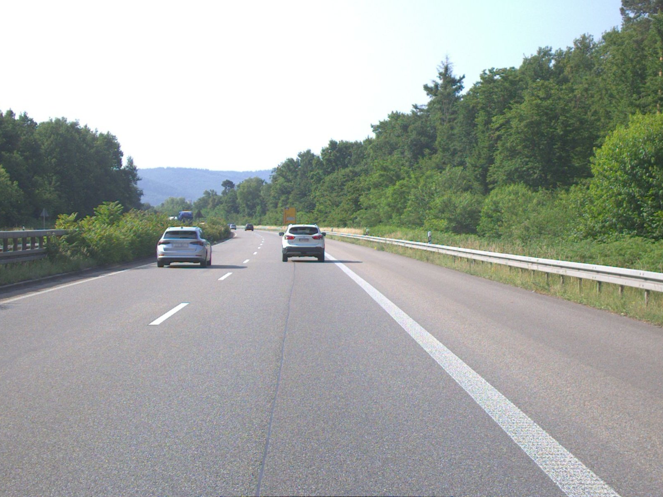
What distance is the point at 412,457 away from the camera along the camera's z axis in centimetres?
942

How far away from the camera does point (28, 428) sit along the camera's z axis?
10642mm

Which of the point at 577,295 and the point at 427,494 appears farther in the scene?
the point at 577,295

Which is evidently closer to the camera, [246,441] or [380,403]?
[246,441]

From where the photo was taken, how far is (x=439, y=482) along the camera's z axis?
857 centimetres

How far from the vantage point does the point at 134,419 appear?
11.1 metres

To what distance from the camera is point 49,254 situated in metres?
40.4

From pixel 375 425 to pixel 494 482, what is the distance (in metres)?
2.57

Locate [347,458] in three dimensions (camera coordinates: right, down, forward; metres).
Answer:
(0.10, 1.37, 9.35)

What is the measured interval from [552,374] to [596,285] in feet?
47.2

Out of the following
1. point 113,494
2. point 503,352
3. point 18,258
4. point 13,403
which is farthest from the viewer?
point 18,258

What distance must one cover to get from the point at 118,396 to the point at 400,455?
3.66 metres

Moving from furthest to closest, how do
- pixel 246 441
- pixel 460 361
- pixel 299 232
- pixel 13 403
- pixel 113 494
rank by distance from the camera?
pixel 299 232, pixel 460 361, pixel 13 403, pixel 246 441, pixel 113 494

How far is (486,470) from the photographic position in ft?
29.5

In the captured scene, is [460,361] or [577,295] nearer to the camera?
[460,361]

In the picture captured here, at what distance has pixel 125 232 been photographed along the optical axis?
50.9 metres

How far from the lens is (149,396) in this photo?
1259 centimetres

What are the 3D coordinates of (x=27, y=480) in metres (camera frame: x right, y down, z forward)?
(-1.85, 1.40, 8.64)

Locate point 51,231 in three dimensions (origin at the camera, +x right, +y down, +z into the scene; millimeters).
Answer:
(-8302, -506, 41998)

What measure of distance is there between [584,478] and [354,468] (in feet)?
4.70

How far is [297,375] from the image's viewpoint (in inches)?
569

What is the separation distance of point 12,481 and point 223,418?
10.1 ft

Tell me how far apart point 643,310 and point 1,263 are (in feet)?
50.9
